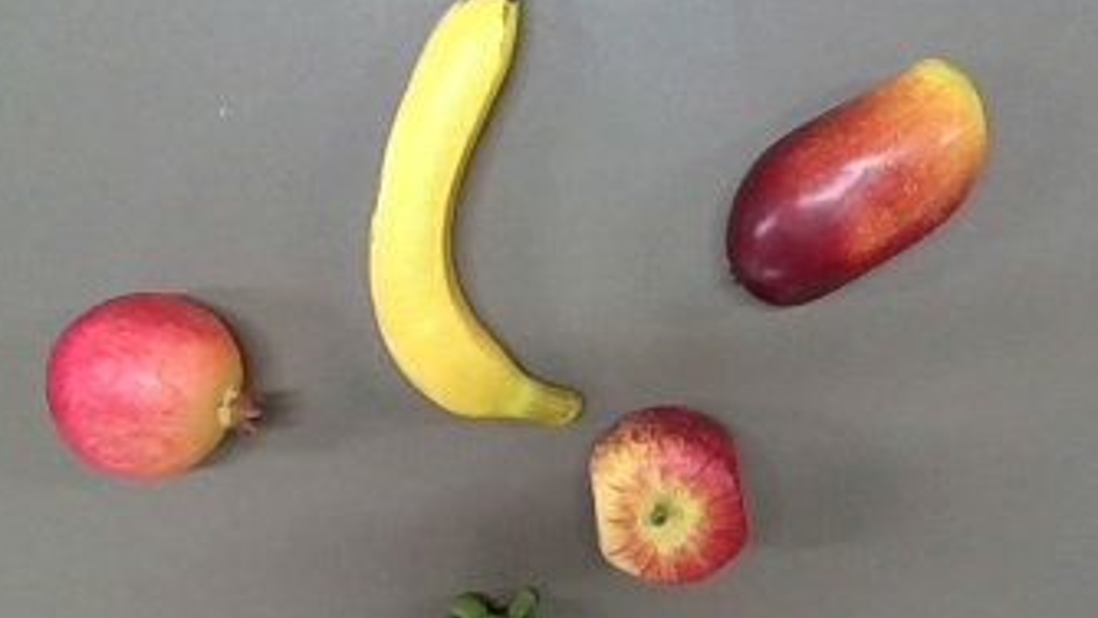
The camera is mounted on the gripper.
I'd like to know the width of the apple at (668,494). I need it in cm. Digits only. 6.1
Find the depth of the apple at (668,494). I need it in cm. Digits only. 50.7
What is the distance between the camera and the banana at (425,225) (cm)? Digits only. 52.2
